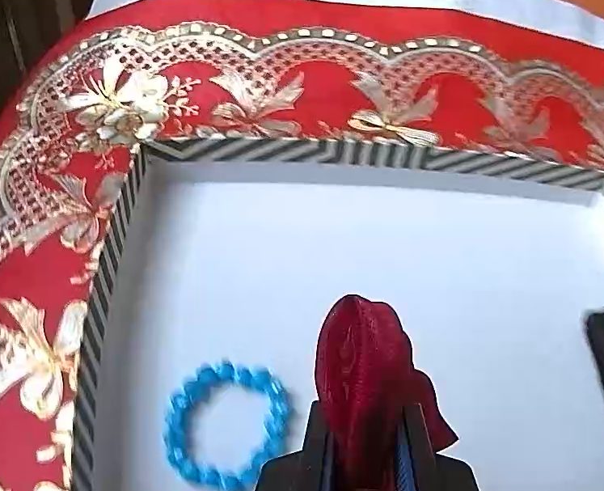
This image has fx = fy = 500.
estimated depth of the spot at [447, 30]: 0.403 meters
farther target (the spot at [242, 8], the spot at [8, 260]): the spot at [242, 8]
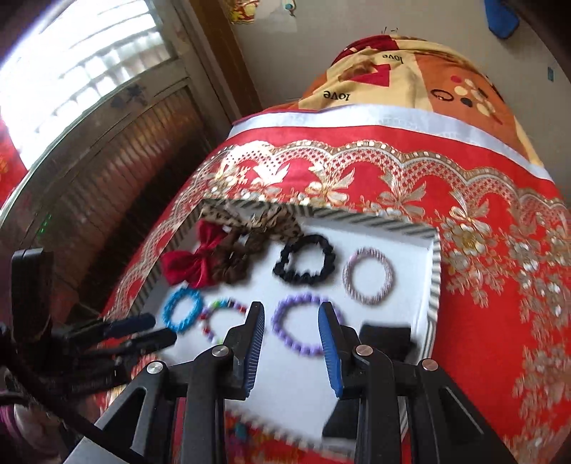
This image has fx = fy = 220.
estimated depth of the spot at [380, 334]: 0.164 meters
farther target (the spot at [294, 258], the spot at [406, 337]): the spot at [294, 258]
